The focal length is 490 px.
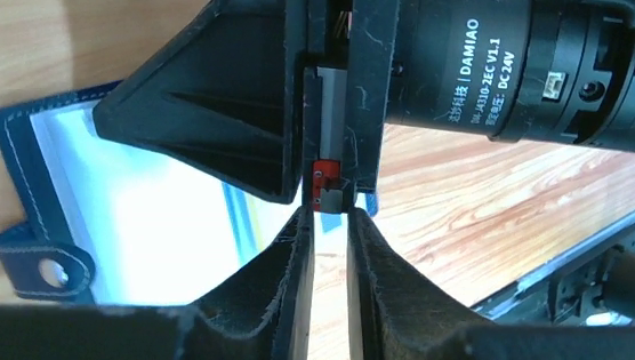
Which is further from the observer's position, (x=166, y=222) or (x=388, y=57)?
(x=166, y=222)

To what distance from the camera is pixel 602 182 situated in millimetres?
459

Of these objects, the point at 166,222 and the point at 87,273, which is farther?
the point at 166,222

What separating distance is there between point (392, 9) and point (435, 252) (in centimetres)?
25.1

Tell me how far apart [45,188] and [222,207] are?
0.074 meters

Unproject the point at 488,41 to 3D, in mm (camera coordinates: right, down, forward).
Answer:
(42, -34, 118)

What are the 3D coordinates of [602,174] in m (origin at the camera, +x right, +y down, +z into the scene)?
(0.269, -0.005, 0.455)

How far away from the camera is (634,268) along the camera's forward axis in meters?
0.457

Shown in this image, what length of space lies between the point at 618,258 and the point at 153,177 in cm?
45.3

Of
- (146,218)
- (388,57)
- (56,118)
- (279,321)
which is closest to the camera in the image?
(279,321)

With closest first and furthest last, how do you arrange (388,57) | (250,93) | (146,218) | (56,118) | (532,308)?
(388,57) < (250,93) < (56,118) < (146,218) < (532,308)

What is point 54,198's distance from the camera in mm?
181

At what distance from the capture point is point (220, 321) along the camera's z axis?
0.227 feet

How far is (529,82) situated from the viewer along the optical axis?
120 millimetres

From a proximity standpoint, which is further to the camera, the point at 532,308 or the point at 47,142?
the point at 532,308

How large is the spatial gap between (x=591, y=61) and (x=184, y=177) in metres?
0.159

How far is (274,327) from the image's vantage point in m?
0.065

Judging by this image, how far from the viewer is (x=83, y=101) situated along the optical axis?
18.0 cm

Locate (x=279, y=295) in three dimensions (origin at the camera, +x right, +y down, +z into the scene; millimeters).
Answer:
(-6, 19, 83)

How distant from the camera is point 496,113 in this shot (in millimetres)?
127

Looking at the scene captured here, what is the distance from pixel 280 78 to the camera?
14.4 cm

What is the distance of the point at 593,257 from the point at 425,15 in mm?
428

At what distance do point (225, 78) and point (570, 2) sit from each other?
9.6 centimetres
